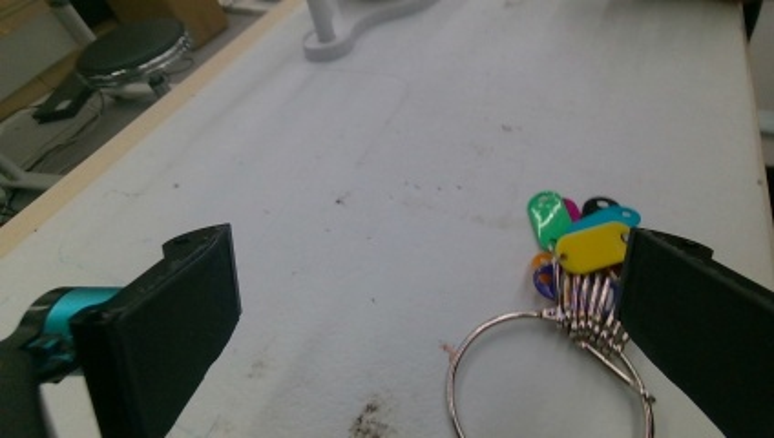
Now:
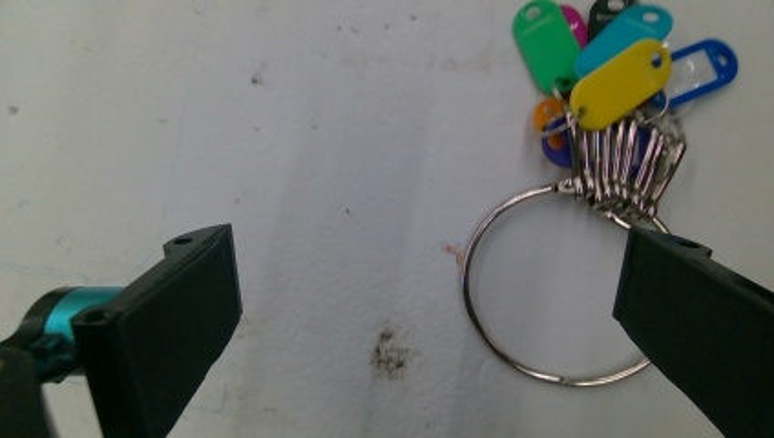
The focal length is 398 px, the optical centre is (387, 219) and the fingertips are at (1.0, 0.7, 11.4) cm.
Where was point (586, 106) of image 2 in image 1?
[567, 253]
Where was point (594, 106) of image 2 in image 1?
[573, 255]
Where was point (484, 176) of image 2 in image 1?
[486, 297]
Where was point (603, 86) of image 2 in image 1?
[581, 243]
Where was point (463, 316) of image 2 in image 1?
[444, 407]
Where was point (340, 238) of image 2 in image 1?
[360, 318]
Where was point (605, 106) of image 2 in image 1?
[582, 258]
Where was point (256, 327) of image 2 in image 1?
[265, 371]
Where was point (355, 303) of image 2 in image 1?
[354, 372]
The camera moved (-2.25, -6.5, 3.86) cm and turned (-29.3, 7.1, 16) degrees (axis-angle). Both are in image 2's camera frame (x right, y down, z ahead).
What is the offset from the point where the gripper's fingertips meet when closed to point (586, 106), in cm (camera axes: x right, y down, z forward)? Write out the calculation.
Match in image 1: (567, 253)
Lens distortion: small
Corrected for the turn = (567, 253) rotated by (29.3, -7.1, -16) degrees = (501, -6)
Disparity in y = -6 - 106 = -112 px
Pixels from centre = -6 - 219 = -225 px
Depth = (focal length * move down - pixels from centre * move ahead) / disparity = (398 * (-6.5) - (-225) * 3.86) / (-112) = (-2587 - (-868.5)) / (-112) = -1718.5 / (-112) = 15.3 cm
Right of the camera = (x - centre x) * depth / focal length = (586 - 387) * 15.3 / 398 = 7.7 cm
Down from the camera = (y - centre y) * depth / focal length = (106 - 219) * 15.3 / 398 = -4.3 cm
Offset = (right, down, depth) - fingertips = (7.7, -4.3, 15.3) - (1.0, 0.7, 11.4) = (6.7, -5.0, 3.9) cm
Would closing now pinch that exact spot? no
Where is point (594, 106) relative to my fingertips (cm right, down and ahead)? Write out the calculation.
Match in image 1: (573, 255)
Lens distortion: small
Corrected for the turn = (573, 255) rotated by (29.3, -7.1, -16) degrees = (507, -6)
Disparity in y = -6 - 106 = -112 px
Pixels from centre = -6 - 219 = -225 px
Depth = (focal length * move down - pixels from centre * move ahead) / disparity = (398 * (-6.5) - (-225) * 3.86) / (-112) = (-2587 - (-868.5)) / (-112) = -1718.5 / (-112) = 15.3 cm
Right of the camera = (x - centre x) * depth / focal length = (594 - 387) * 15.3 / 398 = 8.0 cm
Down from the camera = (y - centre y) * depth / focal length = (106 - 219) * 15.3 / 398 = -4.3 cm
Offset = (right, down, depth) - fingertips = (8.0, -4.3, 15.3) - (1.0, 0.7, 11.4) = (7.0, -5.0, 3.9) cm
Would closing now pinch that exact spot? no
